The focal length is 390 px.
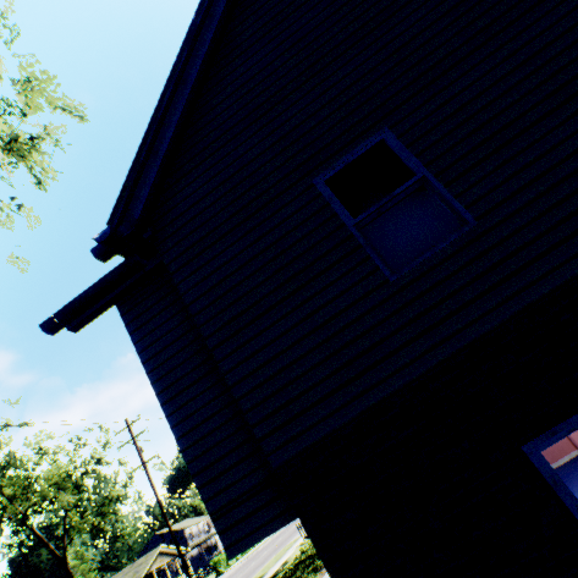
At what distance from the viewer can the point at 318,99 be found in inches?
202

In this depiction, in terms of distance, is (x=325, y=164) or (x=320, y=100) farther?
(x=320, y=100)

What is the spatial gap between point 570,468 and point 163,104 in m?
12.9

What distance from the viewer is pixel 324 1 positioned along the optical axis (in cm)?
562

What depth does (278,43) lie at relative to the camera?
564 centimetres

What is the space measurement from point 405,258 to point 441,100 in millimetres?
10268

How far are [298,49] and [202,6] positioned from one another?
1395 millimetres

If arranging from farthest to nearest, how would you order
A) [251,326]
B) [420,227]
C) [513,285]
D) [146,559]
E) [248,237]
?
[146,559], [420,227], [248,237], [251,326], [513,285]

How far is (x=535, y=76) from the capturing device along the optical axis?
14.4 ft

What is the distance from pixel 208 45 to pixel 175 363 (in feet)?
13.7

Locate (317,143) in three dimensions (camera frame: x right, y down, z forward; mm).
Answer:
(338, -1740, 4936)

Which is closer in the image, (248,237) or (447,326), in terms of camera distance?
(447,326)

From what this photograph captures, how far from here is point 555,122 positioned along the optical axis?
417cm

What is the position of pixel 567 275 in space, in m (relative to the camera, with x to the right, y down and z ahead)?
(2.58, -0.11, 3.67)

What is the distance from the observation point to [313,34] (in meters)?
5.49

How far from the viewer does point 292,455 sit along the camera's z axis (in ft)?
12.6

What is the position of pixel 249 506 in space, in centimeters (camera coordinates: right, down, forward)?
(-45, 252, 429)

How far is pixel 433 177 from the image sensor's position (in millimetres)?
4347

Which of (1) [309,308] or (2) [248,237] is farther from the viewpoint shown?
(2) [248,237]

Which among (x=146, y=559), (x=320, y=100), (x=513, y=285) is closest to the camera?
(x=513, y=285)

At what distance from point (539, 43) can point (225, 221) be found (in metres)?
3.96

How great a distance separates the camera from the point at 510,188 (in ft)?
13.4

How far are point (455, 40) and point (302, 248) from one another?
299 cm
